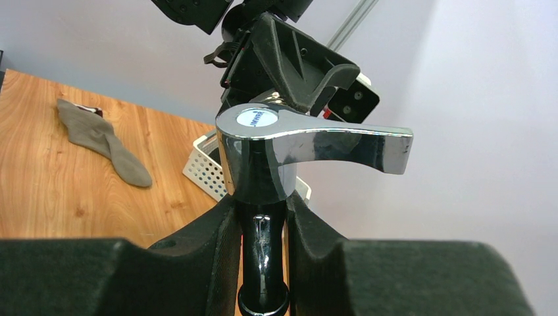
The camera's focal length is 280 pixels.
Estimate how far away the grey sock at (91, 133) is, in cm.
50.5
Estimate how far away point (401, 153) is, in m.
0.094
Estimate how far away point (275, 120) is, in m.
0.100
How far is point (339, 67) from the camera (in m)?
0.220
